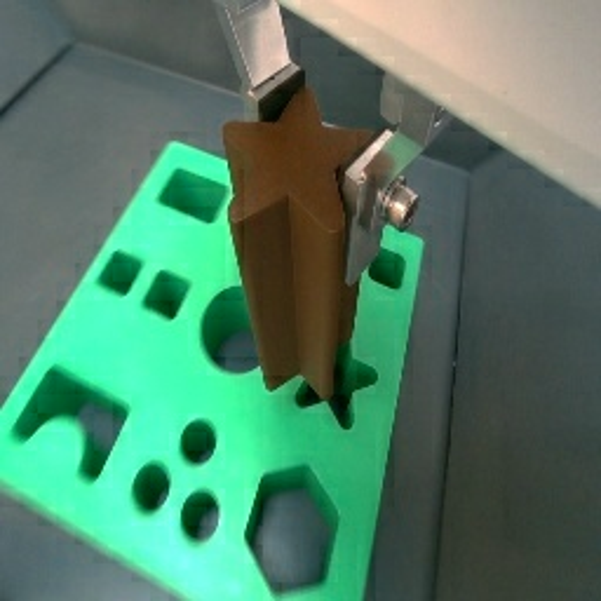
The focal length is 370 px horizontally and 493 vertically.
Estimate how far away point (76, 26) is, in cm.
46.2
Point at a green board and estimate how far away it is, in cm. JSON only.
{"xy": [179, 477], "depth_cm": 21.0}
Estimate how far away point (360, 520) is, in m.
0.205
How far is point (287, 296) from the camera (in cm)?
14.2
